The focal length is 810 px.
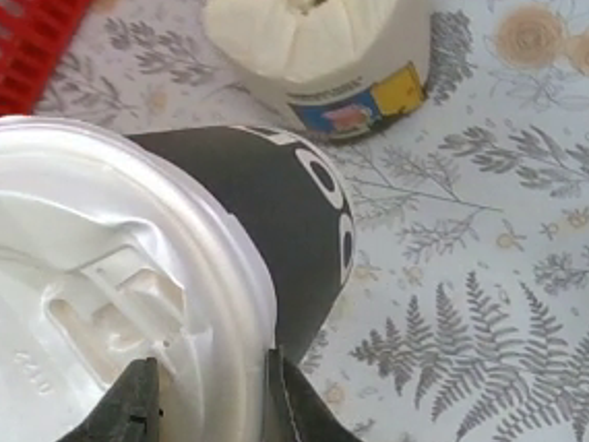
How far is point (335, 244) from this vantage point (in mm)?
209

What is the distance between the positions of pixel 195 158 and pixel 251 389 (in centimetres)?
5.0

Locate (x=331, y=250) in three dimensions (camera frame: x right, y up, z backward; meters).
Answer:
(0.009, -0.008, -0.203)

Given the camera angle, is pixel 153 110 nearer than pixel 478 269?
No

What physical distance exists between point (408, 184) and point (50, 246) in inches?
15.89

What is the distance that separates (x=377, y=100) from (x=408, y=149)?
0.194 feet

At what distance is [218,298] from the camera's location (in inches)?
5.35

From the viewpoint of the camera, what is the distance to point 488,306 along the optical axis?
493mm

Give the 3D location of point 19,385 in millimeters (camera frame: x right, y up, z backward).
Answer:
(-54, -32, -154)

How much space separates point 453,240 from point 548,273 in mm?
58

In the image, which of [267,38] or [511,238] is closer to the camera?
[267,38]

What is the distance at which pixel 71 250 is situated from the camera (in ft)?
0.449

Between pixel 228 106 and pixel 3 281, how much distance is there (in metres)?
0.440

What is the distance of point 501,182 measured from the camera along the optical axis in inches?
19.93

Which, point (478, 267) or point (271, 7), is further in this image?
point (478, 267)

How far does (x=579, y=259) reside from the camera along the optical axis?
48.3 centimetres

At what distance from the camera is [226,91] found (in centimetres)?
58.0

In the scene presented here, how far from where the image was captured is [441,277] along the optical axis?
50.5 cm

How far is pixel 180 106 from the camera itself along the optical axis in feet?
1.931

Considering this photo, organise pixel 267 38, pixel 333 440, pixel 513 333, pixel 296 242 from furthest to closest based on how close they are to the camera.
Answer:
pixel 513 333, pixel 267 38, pixel 296 242, pixel 333 440

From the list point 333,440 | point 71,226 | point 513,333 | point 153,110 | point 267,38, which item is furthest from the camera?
point 153,110

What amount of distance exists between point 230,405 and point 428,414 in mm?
369

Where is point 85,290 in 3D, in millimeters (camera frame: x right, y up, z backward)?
(-37, -12, -142)
